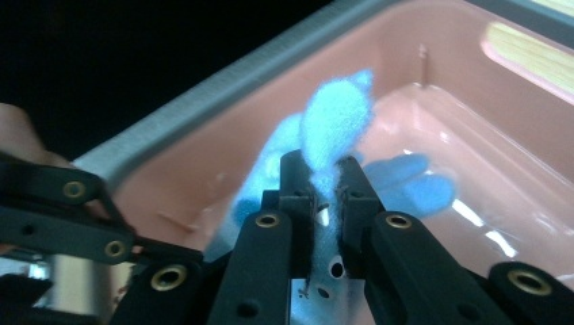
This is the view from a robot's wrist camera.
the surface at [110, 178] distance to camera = 20 cm
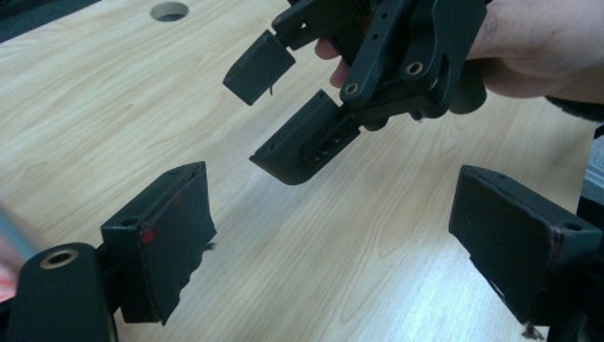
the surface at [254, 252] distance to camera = 24 cm
